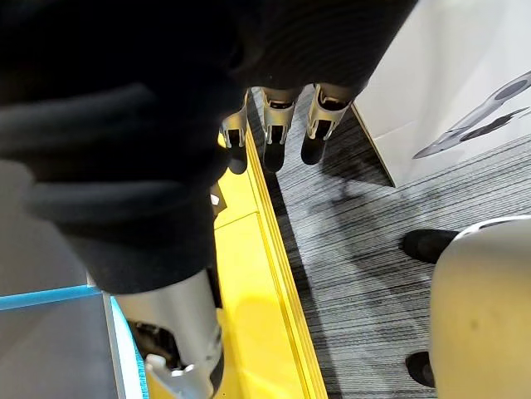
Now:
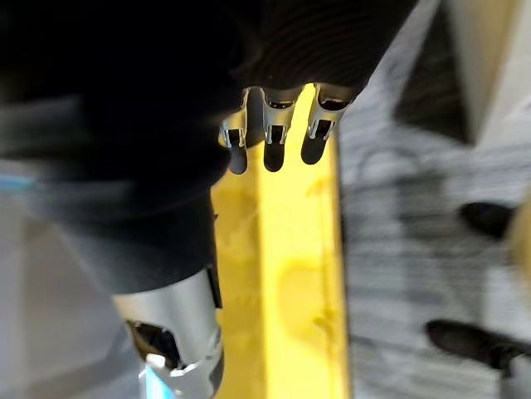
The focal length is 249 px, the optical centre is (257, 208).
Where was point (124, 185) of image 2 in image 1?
on the gripper
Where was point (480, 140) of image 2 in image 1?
[395, 181]
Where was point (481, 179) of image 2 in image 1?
[408, 212]
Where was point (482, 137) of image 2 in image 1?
[395, 179]
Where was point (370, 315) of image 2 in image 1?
[351, 365]
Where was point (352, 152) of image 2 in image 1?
[295, 206]
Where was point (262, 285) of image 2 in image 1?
[232, 364]
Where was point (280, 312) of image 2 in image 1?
[255, 390]
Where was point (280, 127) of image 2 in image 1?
on the gripper
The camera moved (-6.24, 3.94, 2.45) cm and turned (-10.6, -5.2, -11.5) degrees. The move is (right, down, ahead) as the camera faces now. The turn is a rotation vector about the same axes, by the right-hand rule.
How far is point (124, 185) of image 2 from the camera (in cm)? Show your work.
Match in image 1: it moves with the camera, so can't triangulate
Depth by eye ≈ 5.2 cm
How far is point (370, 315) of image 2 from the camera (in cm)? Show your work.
Match in image 1: (351, 365)
Lens distortion: small
Corrected for the turn = (351, 365) rotated by (10.6, 5.2, 11.5) degrees = (340, 327)
Parallax in x = 340 − 370 = -30 px
Pixels from centre = 340 − 257 = 83 px
Depth = (focal length × move right − pixels from centre × move ahead) ÷ parallax = (249 × (-6.24) − 83 × 2.45) ÷ (-30) = (-1553.76 − 203.35) ÷ (-30) = -1757.11 ÷ (-30) = 58.6 cm
